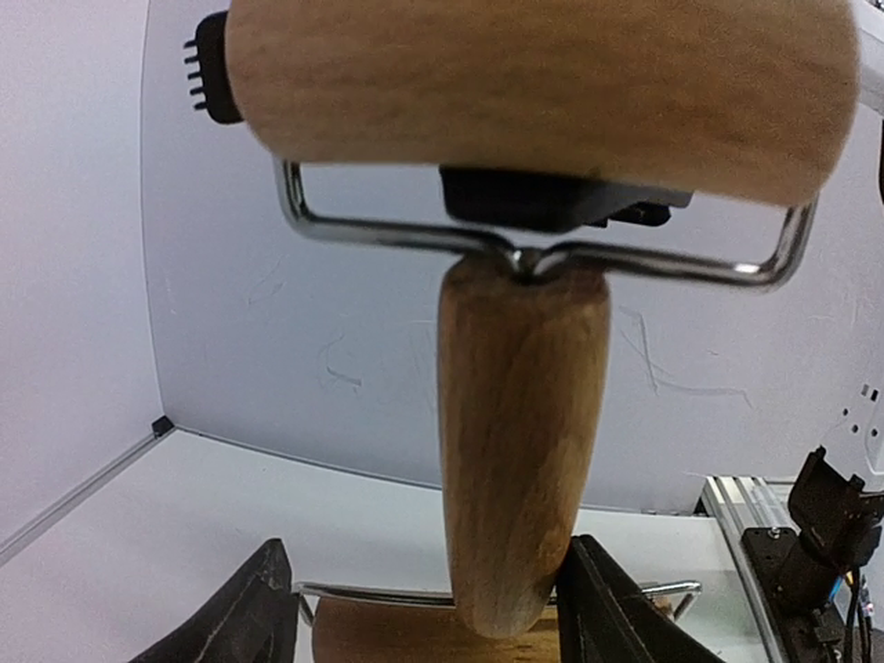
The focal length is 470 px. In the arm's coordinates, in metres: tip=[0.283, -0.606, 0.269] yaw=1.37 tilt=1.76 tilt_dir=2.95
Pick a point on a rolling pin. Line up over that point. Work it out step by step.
Rolling pin: at (725, 97)
Where the gripper would land: (426, 638)
Error right in the picture ≈ 0.022 m
Error up in the picture ≈ -0.042 m, ignoring height (the point only appears above the landing spot because of the viewpoint)
Picture right, in the arm's axes = (cos(yaw), sin(yaw)) = (cos(1.37), sin(1.37)) = (0.199, 0.980)
Picture up, in the arm's axes = (-sin(yaw), cos(yaw)) = (-0.980, 0.199)
Move = error right × picture right + error up × picture up = 0.022 × (0.199, 0.980) + (-0.042) × (-0.980, 0.199) = (0.046, 0.013) m
New position = tip + move = (0.283, -0.606) + (0.046, 0.013) = (0.329, -0.593) m
Distance to move = √(0.046² + 0.013²) = 0.048 m
Lined up to begin with (within 0.02 m)? 0.048 ≥ 0.02, so no
